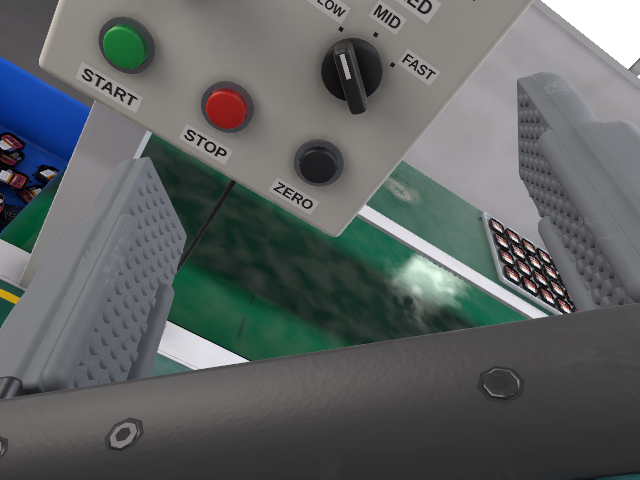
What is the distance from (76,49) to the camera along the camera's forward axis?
30.3 centimetres

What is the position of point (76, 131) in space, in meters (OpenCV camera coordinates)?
(-0.395, -0.176, 0.918)

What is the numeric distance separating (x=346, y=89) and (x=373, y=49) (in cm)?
2.6

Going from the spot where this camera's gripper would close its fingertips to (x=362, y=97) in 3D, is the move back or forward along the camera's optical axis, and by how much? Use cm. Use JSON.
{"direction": "forward", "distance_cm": 13.0}

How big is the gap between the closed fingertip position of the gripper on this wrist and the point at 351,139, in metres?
0.172

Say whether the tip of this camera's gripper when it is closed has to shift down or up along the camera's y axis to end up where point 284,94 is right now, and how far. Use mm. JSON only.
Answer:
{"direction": "up", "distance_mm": 59}

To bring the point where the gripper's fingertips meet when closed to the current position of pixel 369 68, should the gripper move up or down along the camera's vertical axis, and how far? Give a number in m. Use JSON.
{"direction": "up", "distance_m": 0.067}

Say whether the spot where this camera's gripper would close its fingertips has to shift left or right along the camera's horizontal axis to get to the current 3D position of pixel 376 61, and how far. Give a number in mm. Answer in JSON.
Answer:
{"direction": "right", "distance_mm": 24}

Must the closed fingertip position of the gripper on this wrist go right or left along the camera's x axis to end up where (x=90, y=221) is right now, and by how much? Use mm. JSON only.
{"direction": "left", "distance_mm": 56}

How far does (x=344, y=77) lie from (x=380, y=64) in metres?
0.025

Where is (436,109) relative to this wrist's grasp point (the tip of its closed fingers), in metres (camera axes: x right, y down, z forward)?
(0.059, -0.050, 0.153)

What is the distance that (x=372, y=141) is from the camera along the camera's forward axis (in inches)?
12.56

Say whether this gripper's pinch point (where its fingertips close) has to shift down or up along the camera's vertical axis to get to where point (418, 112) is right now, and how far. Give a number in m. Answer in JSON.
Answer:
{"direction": "up", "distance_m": 0.049}

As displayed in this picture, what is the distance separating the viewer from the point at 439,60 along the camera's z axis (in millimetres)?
290

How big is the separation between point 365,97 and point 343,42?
0.029m

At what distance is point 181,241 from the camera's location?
162mm

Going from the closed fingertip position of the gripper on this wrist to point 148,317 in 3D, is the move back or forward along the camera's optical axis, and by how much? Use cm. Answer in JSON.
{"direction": "back", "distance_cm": 1.9}

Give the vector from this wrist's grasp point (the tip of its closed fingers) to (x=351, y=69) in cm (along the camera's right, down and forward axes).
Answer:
(1.1, -6.2, 12.1)

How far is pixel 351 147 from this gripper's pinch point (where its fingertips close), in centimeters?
17.4

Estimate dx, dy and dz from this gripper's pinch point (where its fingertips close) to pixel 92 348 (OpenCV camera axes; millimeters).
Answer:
(-48, 41, -44)
